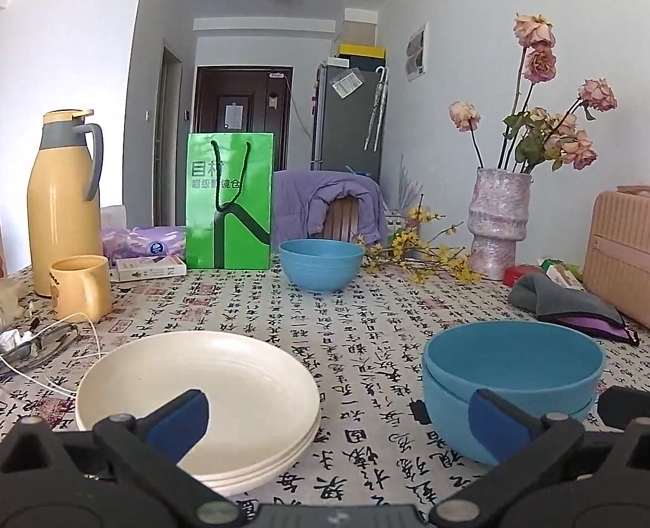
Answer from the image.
Q: Distance of point (514, 363) from camera < 40 cm? Answer yes or no.
A: yes
Q: If I'm looking through this camera, how far away is point (123, 43) (centimeters)?
A: 238.4
Q: Point (345, 442) — depth (centimeters)?
A: 30.8
Q: Is point (373, 448) nearer than 20 cm to the camera or not? Answer yes or no.
A: no
Q: i need the depth for point (158, 192)
[centimeters]
A: 371.8
